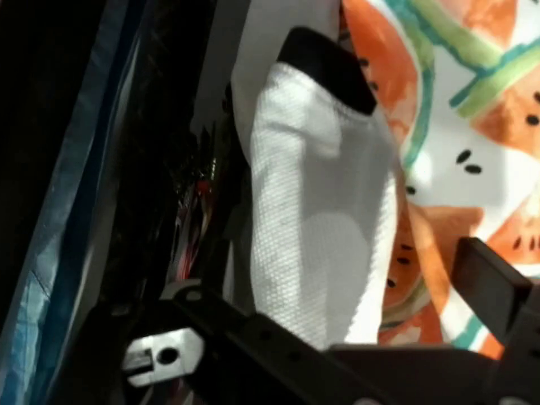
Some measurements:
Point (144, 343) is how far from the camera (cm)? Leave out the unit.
10.7
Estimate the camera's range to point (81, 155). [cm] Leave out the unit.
25.6
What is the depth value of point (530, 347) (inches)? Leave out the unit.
3.4
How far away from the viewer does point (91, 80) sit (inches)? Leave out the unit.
10.5
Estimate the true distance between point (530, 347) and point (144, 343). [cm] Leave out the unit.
8.9
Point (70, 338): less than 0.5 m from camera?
Yes
